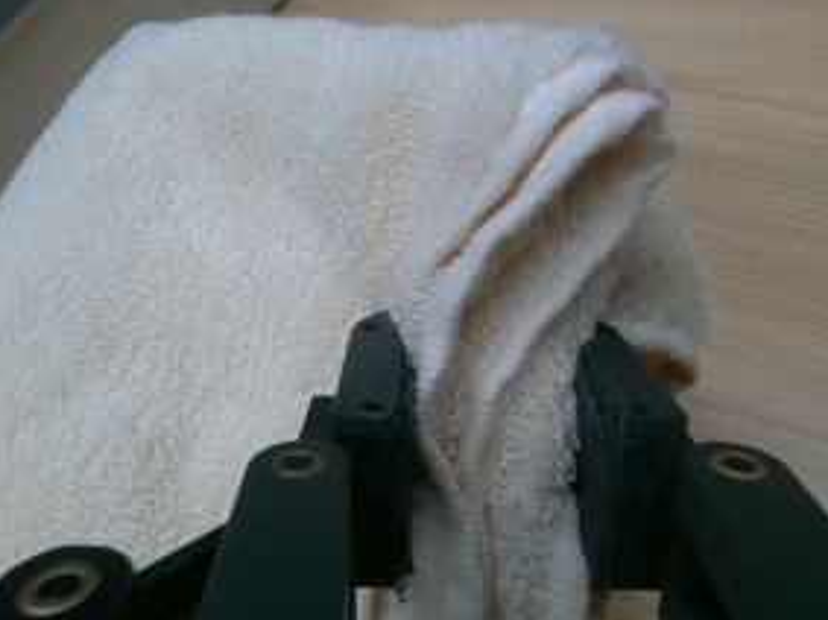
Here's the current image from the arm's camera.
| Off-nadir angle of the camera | 38 deg |
